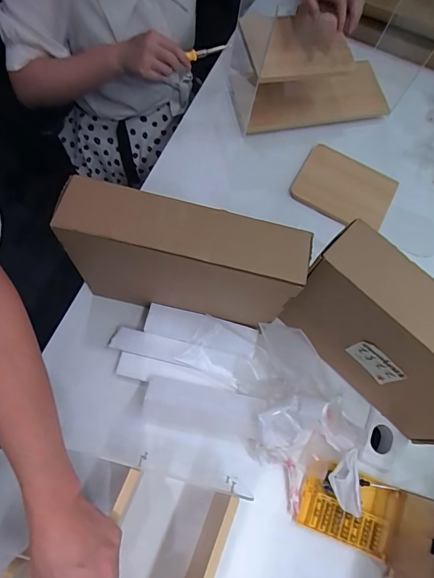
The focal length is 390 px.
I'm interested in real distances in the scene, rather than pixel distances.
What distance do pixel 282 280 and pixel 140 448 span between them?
39.2 cm

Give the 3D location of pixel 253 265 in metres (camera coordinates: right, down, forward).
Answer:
(0.044, -0.028, 0.464)

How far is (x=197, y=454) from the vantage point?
0.64m

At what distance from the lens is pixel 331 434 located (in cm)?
64.9

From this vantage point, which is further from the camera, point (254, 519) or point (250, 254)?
point (254, 519)

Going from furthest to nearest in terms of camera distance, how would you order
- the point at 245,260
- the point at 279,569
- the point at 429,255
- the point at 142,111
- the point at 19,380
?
the point at 142,111 → the point at 429,255 → the point at 279,569 → the point at 245,260 → the point at 19,380

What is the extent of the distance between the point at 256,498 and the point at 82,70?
0.84 m

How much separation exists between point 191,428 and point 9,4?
2.732 feet

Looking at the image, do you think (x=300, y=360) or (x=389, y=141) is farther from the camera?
(x=389, y=141)

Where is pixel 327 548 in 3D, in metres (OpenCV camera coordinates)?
(0.174, 0.408, 0.610)

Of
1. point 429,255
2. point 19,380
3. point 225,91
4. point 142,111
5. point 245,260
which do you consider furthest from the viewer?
point 142,111

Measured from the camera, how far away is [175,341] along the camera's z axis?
0.68 meters

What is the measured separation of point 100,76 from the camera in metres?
0.73

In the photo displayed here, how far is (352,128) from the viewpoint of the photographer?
868 mm

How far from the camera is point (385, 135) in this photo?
87.4cm

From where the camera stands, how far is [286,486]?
63.9 cm

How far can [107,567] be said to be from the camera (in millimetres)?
418

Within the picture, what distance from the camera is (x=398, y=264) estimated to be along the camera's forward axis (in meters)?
0.46

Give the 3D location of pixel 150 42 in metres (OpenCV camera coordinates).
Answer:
(-0.114, -0.419, 0.660)

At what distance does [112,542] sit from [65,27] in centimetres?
90.1

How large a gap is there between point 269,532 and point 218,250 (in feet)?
1.56

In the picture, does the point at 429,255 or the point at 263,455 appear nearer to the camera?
the point at 263,455

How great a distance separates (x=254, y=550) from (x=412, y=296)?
471 mm
